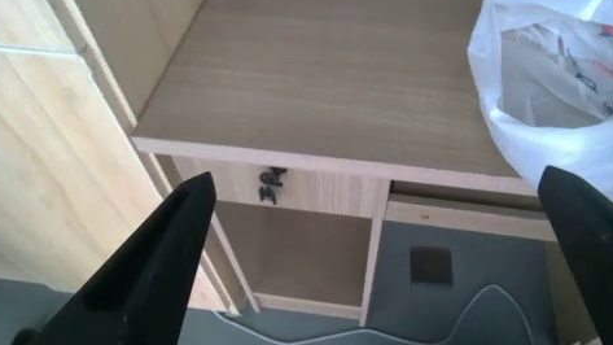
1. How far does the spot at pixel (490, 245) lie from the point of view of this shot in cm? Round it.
116cm.
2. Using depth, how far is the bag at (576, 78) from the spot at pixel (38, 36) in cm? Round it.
The distance is about 63cm.
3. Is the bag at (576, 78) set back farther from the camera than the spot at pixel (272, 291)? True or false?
False
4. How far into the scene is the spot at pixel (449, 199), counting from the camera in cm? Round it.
Around 57cm.
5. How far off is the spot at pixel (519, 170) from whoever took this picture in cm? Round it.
It's roughly 44cm from the lens.
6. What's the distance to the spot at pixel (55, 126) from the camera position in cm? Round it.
55cm.
